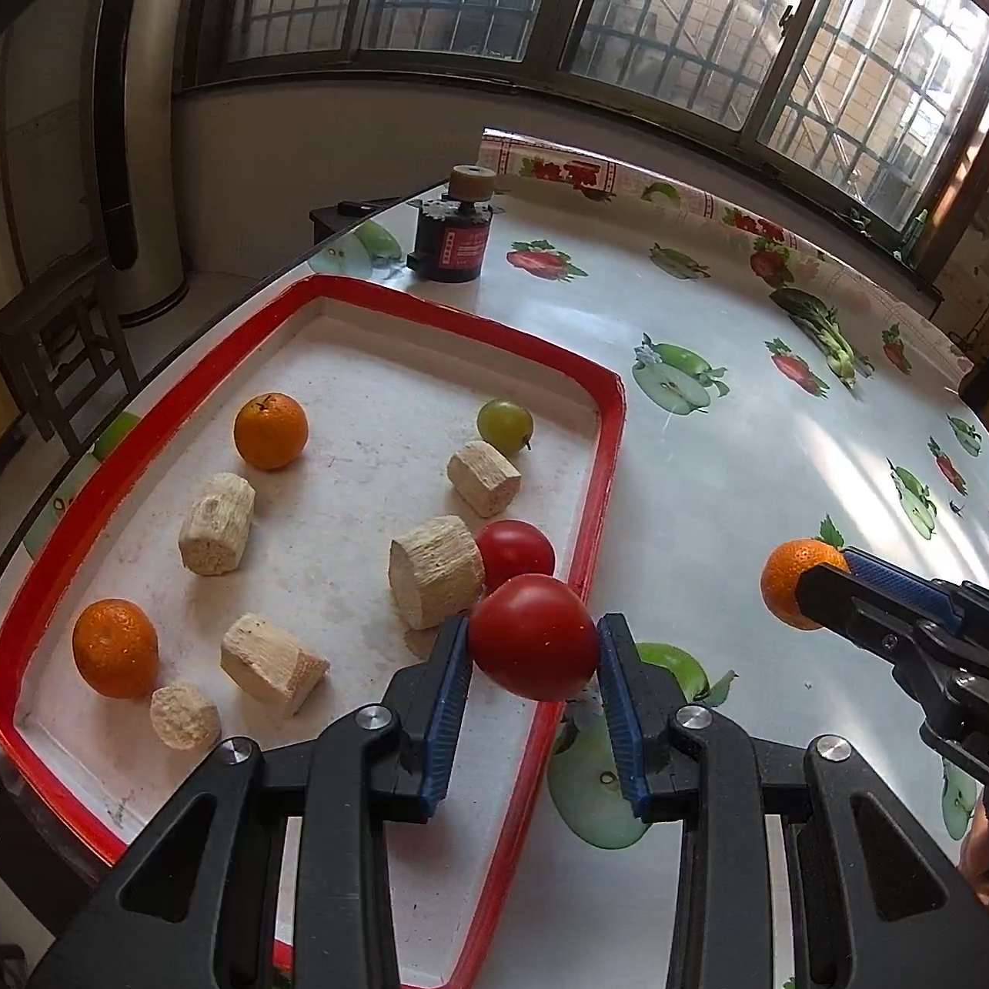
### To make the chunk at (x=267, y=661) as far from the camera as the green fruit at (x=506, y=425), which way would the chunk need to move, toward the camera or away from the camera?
away from the camera

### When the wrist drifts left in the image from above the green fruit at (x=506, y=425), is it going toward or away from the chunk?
toward

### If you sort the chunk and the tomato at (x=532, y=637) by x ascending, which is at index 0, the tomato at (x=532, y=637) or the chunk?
the chunk

